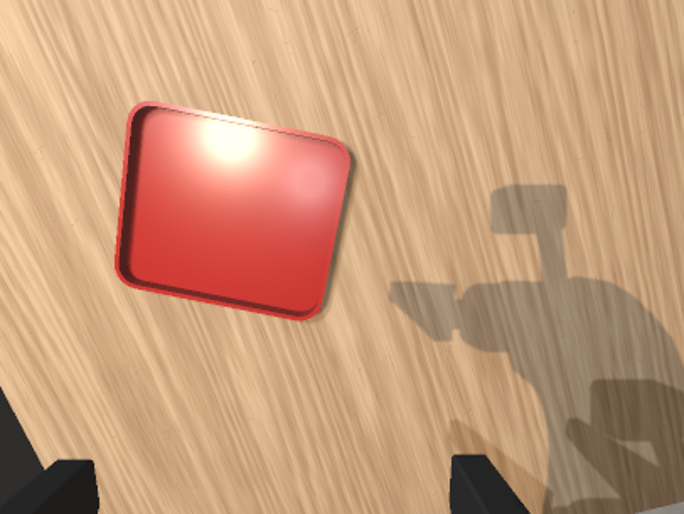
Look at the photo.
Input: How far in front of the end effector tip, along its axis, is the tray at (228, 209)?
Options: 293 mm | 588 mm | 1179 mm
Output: 293 mm
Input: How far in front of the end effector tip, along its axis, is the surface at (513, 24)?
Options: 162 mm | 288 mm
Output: 288 mm
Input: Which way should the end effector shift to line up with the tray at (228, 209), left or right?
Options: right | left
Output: left
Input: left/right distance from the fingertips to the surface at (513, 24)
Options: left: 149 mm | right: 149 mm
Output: right: 149 mm
